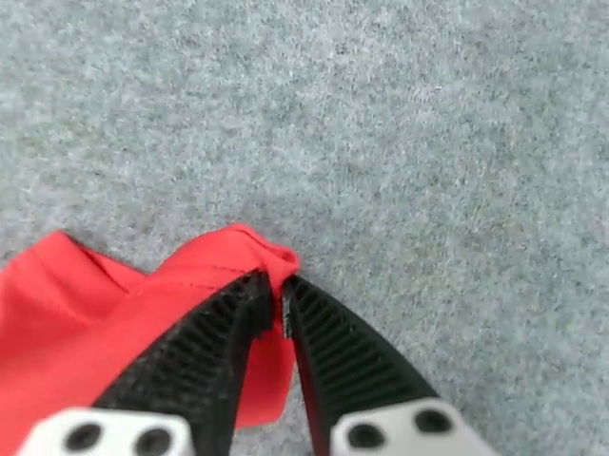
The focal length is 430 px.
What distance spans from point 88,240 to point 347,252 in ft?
0.300

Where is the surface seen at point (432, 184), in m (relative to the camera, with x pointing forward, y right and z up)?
(0.163, 0.050, 0.014)

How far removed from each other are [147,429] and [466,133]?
0.145m

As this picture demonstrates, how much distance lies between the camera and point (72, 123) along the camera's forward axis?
0.496 feet

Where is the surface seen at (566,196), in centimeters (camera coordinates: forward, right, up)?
(16.8, 10.4, 1.0)

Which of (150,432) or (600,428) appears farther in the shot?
(600,428)

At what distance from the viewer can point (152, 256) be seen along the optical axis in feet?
0.497

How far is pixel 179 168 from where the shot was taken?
154mm

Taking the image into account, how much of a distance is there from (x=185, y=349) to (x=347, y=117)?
0.334 ft

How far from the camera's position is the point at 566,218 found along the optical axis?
0.552 ft

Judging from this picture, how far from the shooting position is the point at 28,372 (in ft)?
0.423

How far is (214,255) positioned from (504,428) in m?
0.128

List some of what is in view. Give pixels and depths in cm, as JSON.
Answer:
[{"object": "red shirt", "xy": [114, 294], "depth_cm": 14.0}]

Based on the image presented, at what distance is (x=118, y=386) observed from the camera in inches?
3.36

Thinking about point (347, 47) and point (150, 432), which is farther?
point (347, 47)

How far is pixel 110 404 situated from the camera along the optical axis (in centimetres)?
8.1

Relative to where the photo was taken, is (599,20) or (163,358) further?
(599,20)

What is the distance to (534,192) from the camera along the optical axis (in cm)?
16.7
